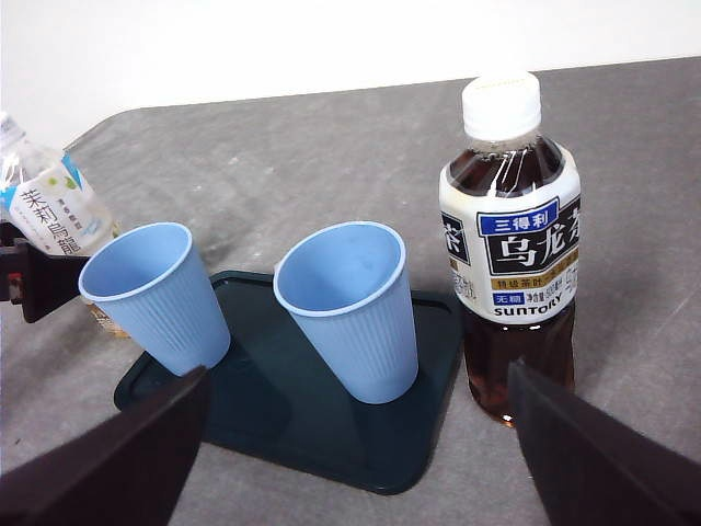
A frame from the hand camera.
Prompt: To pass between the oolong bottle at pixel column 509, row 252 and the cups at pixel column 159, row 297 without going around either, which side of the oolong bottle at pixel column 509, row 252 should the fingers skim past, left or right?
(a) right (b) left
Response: b

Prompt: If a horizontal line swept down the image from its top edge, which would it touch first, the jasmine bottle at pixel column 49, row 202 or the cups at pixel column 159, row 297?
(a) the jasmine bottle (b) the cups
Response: a

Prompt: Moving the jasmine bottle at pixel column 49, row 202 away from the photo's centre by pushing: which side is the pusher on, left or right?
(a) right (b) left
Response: a

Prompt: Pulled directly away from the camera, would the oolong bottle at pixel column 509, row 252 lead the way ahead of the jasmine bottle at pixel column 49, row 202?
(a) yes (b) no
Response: b

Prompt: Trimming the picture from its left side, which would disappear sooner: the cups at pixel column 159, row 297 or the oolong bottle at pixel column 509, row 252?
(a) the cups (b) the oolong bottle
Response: a

